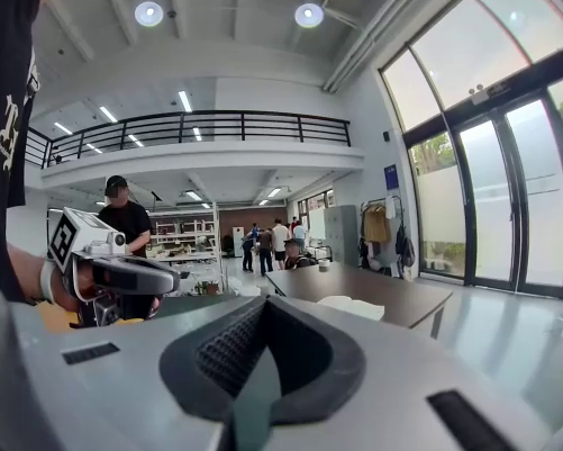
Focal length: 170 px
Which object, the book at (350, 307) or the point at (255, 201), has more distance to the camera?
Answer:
the point at (255, 201)
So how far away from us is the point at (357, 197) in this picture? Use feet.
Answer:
about 13.5 feet
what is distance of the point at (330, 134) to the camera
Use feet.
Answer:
about 12.6 feet
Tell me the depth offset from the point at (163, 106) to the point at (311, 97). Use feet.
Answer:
about -2.4 feet
